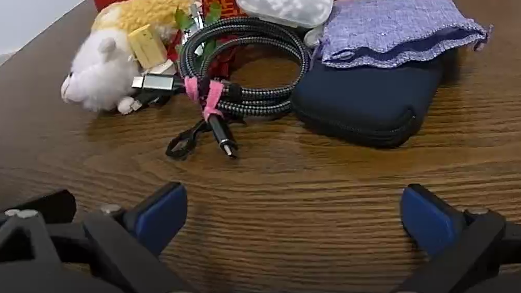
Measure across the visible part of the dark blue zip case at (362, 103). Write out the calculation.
Real size ≈ 7.3 cm
Opposite edges: (292, 107), (431, 100)
Apparent size = √((431 − 292)² + (107 − 100)²) = 139 px
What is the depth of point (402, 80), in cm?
19.1
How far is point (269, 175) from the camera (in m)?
0.19
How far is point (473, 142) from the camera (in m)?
0.18
